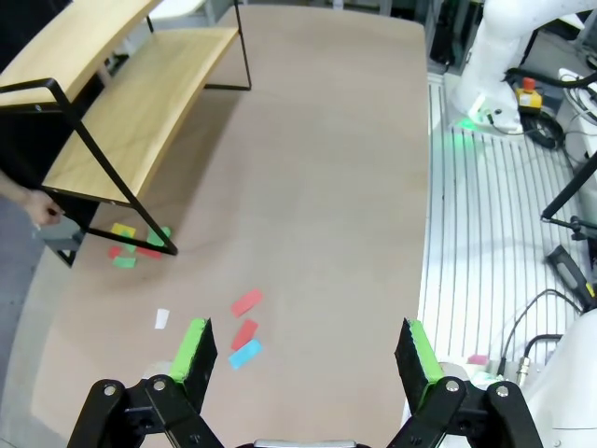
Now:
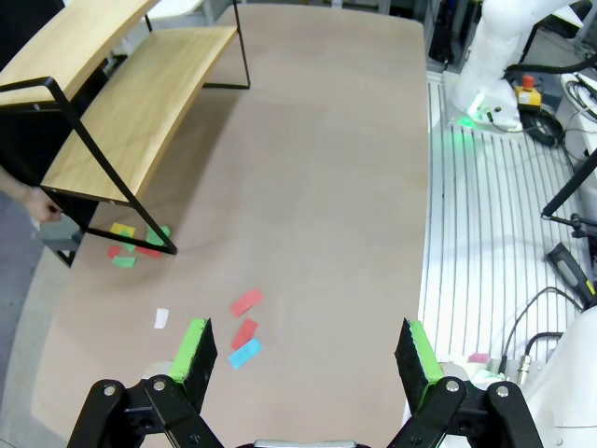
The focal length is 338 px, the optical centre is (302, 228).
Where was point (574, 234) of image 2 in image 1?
[573, 237]
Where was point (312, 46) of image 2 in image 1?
[313, 47]
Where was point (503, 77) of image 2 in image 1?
[503, 80]
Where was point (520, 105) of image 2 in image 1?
[520, 107]
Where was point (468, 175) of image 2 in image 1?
[468, 177]
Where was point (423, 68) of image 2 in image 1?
[424, 70]
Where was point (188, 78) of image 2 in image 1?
[190, 79]
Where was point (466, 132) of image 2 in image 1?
[467, 134]
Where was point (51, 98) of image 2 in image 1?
[53, 99]
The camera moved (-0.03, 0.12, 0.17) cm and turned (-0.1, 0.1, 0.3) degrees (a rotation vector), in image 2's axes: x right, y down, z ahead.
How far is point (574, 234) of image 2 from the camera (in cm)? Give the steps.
Same point in image 1: (573, 237)
Lens distortion: too large to triangulate
Estimated depth ~ 58.0 cm
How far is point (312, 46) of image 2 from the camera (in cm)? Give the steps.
Same point in image 1: (313, 47)
Lens distortion: too large to triangulate
Estimated depth ~ 77.8 cm
